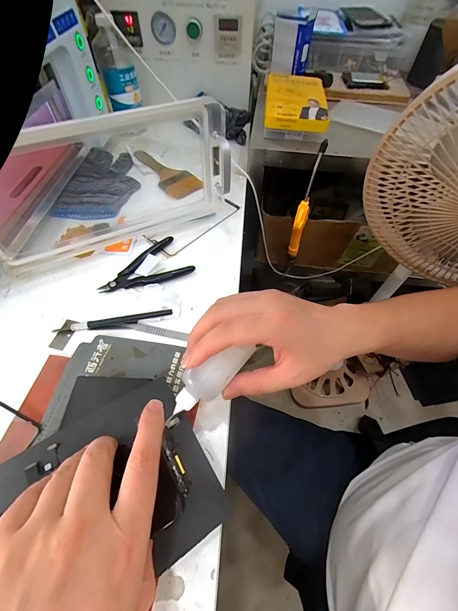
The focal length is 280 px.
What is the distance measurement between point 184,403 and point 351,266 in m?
0.568

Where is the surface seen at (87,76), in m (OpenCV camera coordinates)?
(-0.229, -0.370, 0.448)

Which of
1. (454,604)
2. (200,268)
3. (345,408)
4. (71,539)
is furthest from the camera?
(345,408)

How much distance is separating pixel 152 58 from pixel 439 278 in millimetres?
687

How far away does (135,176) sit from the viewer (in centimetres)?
49.3

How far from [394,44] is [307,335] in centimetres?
70.0

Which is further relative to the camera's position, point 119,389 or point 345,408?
point 345,408

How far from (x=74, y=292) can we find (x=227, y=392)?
0.809ft

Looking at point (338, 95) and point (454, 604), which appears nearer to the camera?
point (454, 604)

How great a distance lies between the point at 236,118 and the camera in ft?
1.730

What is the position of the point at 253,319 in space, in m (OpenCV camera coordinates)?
(0.018, 0.011, 0.211)

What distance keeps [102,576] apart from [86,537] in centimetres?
1.8

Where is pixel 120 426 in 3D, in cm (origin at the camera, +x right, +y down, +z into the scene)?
(-9.2, 10.3, 23.7)

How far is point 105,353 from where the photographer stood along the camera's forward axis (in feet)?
0.992

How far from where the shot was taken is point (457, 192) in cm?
34.4

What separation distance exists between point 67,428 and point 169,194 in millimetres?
377

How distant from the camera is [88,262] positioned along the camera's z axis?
38.2 cm

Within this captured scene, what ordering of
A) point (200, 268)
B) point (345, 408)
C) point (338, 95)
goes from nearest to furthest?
point (200, 268), point (338, 95), point (345, 408)

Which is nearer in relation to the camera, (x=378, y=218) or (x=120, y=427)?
(x=120, y=427)

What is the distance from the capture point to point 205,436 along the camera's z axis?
26.7 centimetres

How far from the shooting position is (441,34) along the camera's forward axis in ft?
1.916

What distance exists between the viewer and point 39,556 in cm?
12.3

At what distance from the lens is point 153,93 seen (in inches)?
22.58
